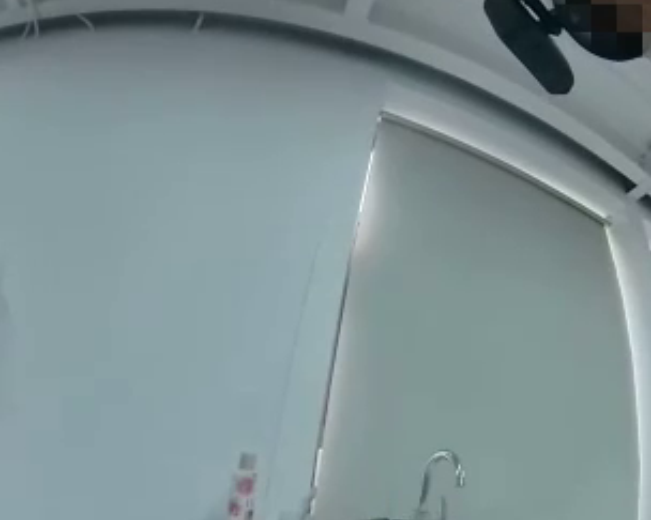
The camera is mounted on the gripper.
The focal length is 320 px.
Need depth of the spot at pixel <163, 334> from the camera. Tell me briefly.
Relative to the camera, the spot at pixel <163, 334> sits at a depth of 76.6 cm.
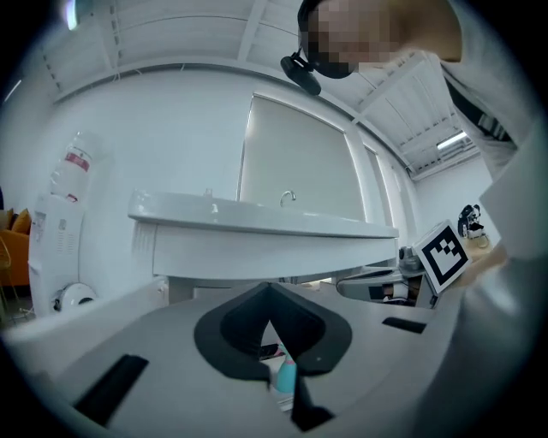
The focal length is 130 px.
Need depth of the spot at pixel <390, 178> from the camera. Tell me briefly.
Relative to the camera, the spot at pixel <390, 178> sits at a depth of 180.5 cm.
